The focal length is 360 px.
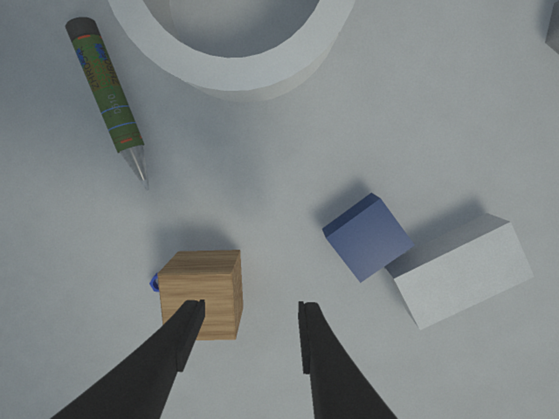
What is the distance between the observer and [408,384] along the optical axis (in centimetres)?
22.2

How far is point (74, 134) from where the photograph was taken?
0.635 feet

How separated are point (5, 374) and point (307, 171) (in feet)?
0.742

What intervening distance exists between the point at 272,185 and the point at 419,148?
0.271 ft

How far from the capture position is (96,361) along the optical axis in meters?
0.221

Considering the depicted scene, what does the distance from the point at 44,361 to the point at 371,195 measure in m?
0.223

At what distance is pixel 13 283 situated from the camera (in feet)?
0.692

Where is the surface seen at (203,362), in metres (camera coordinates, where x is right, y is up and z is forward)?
(-0.047, -0.095, 0.220)

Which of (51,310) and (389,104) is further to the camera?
(51,310)

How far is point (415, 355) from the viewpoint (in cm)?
21.8

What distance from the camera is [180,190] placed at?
0.199 m

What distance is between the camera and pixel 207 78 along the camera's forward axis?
141 mm

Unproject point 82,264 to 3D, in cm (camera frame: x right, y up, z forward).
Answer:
(-11.5, -3.2, 20.8)

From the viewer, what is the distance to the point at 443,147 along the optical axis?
0.193 meters

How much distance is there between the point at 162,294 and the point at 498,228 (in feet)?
0.558
